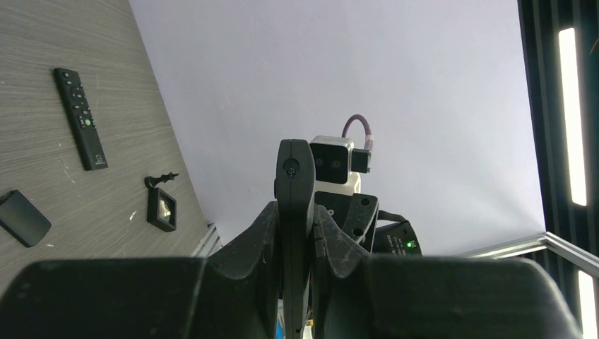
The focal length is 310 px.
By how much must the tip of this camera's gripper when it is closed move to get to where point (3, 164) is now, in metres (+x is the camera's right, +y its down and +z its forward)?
(-0.321, -0.025, 0.182)

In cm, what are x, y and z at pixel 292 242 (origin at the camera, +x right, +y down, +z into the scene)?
(-0.2, 2.5, 10.7)

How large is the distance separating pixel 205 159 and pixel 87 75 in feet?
1.176

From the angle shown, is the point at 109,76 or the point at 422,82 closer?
the point at 109,76

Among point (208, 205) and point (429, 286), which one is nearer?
point (429, 286)

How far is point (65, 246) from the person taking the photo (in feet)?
1.242

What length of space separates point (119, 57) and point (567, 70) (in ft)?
8.396

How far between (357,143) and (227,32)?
0.438 meters

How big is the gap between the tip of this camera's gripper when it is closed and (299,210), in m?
0.047

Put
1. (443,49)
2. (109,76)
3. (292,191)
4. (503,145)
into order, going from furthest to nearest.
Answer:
(503,145) > (443,49) > (109,76) > (292,191)

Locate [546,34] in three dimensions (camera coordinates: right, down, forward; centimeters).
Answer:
(169.7, -93.6, 207.5)

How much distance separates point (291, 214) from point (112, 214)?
18.84 inches

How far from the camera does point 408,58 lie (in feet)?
2.584

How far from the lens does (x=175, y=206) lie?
2.121ft

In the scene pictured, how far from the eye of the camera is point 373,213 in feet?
0.845

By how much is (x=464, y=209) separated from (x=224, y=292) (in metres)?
0.974

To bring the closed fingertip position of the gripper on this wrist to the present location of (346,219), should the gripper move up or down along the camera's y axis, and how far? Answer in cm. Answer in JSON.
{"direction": "down", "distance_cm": 2.3}

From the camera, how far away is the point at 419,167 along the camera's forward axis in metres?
0.851

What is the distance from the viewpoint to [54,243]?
1.199 ft

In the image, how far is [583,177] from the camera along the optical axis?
80.13 inches

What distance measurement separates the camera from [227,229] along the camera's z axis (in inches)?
34.29

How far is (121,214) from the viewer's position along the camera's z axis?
50.1cm

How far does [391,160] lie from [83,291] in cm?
86.1

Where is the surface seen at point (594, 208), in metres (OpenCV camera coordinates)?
(1.977, 0.257, 2.026)

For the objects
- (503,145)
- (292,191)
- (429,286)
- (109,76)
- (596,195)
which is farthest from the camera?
(596,195)

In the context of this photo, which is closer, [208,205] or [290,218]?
[290,218]

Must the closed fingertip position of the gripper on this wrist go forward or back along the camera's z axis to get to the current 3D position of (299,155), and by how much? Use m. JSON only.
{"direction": "back", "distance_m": 0.041}
